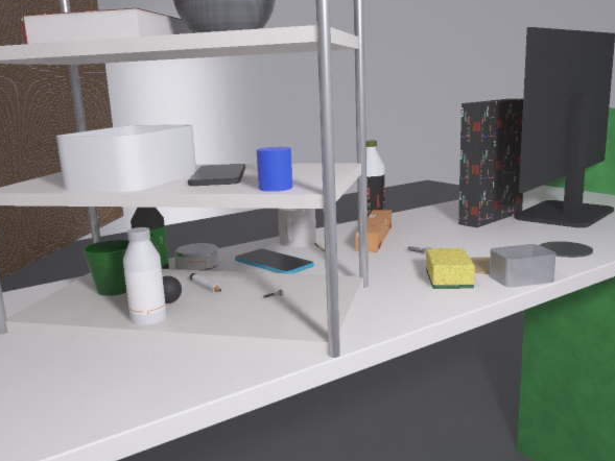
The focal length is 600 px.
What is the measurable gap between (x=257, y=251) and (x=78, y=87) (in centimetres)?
44.9

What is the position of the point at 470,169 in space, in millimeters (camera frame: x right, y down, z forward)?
(363, -136, 1334)

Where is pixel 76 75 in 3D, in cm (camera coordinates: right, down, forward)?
(-39.8, -26.7, 103.1)

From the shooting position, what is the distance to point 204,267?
3.681ft

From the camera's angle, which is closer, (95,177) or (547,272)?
(95,177)

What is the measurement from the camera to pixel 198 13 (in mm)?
778

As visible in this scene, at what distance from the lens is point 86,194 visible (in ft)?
2.589

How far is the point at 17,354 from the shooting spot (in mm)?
805

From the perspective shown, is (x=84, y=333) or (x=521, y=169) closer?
(x=84, y=333)

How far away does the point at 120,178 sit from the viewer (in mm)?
785

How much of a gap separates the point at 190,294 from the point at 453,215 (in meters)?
0.772

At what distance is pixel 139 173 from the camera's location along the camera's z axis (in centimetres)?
79.2

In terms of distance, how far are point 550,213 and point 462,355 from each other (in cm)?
152.1

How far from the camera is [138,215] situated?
1094 mm

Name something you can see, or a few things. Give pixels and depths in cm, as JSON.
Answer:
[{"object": "coaster", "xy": [568, 248], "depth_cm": 115.4}, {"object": "tray", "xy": [522, 267], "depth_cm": 96.9}, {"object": "can", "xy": [196, 257], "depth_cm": 111.3}, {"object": "sponge", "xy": [449, 268], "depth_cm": 97.0}]

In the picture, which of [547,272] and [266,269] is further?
[266,269]

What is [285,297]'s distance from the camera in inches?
36.31

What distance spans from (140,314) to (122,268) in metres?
0.145
